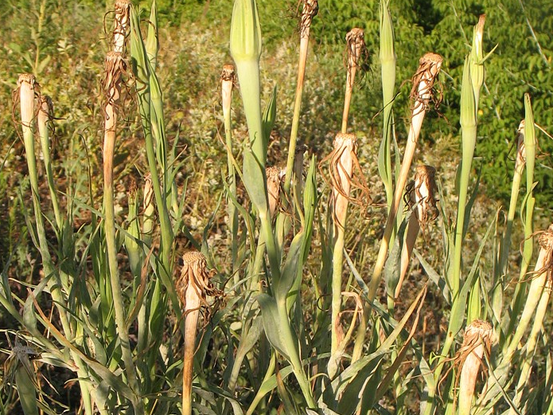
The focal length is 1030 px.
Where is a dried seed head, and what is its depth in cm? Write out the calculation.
Position in the image: (345, 177)
Opposite edges: (344, 228), (345, 133)
Apparent size = √((345 - 344)² + (228 - 133)²) = 95 px
Physical size ≈ 6.0 cm
Depth = focal length · physical size / apparent size = 1030 · 6.0 / 95 = 65.1 cm
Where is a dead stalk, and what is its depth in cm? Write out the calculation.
Position in the image: (414, 135)
Opposite edges: (356, 360), (434, 52)
Apparent size = √((434 - 356)² + (360 - 52)²) = 318 px
Physical size ≈ 20.4 cm
Depth = focal length · physical size / apparent size = 1030 · 20.4 / 318 = 66.1 cm
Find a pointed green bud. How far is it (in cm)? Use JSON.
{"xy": [247, 51], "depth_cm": 55.9}
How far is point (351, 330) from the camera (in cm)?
70.1
